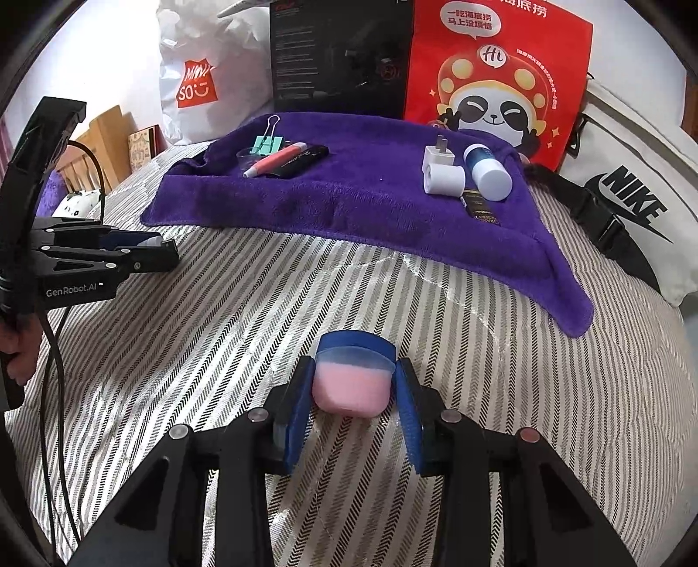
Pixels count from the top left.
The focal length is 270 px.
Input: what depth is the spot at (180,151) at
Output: 34.0cm
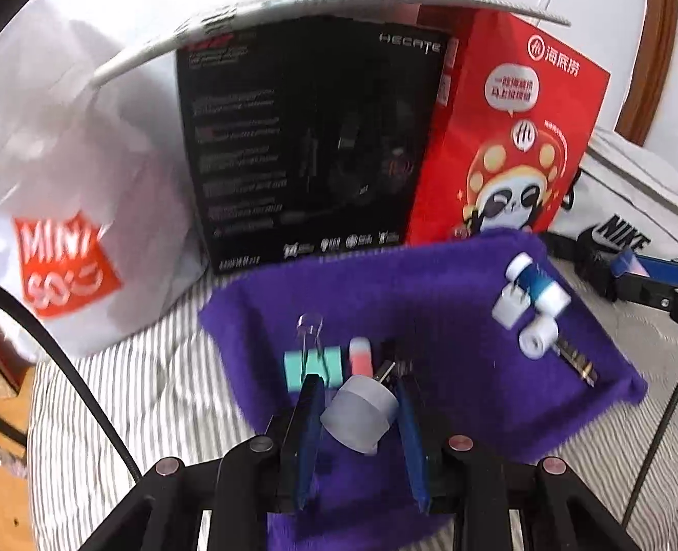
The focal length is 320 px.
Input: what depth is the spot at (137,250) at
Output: 19.1cm
